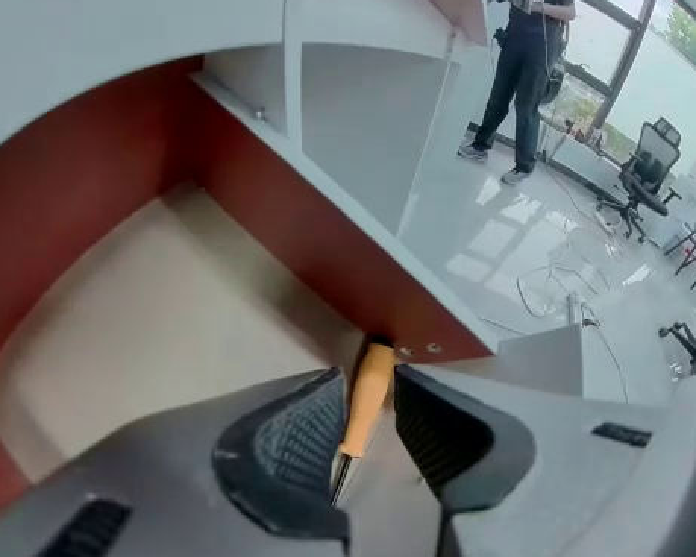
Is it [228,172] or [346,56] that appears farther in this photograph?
[346,56]

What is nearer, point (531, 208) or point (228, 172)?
point (228, 172)

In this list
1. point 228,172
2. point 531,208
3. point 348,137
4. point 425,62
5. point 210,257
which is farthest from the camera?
point 531,208

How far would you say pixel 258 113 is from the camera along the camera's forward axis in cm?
10.9

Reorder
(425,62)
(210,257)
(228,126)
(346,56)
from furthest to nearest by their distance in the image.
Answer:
(346,56) > (425,62) > (210,257) > (228,126)

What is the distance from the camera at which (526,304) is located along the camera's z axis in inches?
31.77

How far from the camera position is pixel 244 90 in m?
0.105

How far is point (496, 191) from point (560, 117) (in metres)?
1.654

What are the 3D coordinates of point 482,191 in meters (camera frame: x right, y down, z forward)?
(0.864, -0.545, 1.266)

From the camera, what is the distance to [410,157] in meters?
0.588

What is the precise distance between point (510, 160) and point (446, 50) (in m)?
1.959

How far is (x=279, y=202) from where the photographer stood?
0.141 metres

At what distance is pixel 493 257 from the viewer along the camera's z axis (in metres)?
0.949

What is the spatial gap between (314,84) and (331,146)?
8.07 inches

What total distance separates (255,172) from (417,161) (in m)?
0.584

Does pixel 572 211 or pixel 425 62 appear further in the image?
pixel 572 211

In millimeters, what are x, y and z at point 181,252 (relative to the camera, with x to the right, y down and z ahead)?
(-134, -18, 164)

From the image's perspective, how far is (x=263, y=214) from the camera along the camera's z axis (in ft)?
0.528

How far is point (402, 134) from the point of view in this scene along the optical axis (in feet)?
1.799

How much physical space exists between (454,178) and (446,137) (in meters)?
0.273

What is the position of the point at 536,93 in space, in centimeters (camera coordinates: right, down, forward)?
(114.6, -111.2, 87.8)

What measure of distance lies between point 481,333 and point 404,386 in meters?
0.078

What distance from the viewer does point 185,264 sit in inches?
6.43
